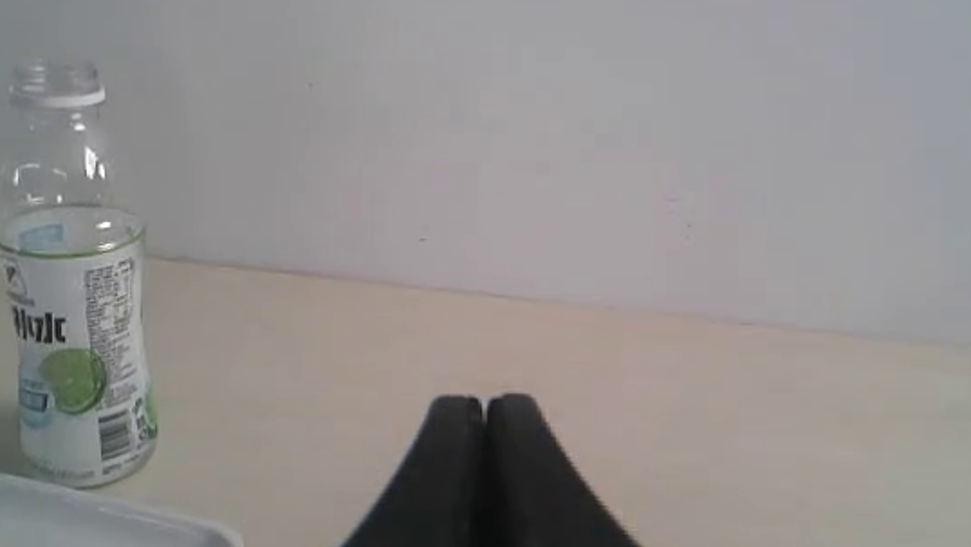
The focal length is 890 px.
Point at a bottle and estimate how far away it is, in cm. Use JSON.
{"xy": [73, 286], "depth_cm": 43.6}
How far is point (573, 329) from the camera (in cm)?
69.9
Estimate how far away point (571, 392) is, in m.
0.610
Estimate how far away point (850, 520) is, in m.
0.508
